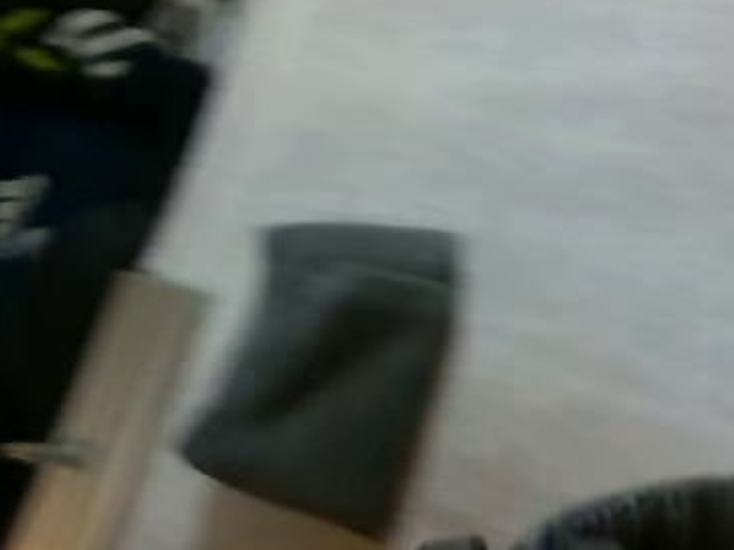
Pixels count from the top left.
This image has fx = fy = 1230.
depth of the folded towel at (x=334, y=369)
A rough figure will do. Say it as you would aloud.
six hundred fifty-three millimetres

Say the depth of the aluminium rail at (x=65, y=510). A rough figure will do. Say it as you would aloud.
seven hundred ninety millimetres

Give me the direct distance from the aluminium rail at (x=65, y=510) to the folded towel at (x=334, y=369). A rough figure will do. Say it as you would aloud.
two hundred forty-two millimetres

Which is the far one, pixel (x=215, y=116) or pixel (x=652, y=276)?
pixel (x=215, y=116)

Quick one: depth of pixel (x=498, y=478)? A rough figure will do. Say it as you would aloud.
five hundred eighty-four millimetres

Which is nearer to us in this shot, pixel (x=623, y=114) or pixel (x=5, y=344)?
pixel (x=623, y=114)

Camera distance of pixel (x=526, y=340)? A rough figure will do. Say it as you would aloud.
six hundred two millimetres

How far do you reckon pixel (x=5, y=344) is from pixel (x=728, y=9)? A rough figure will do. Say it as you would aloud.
seven hundred millimetres

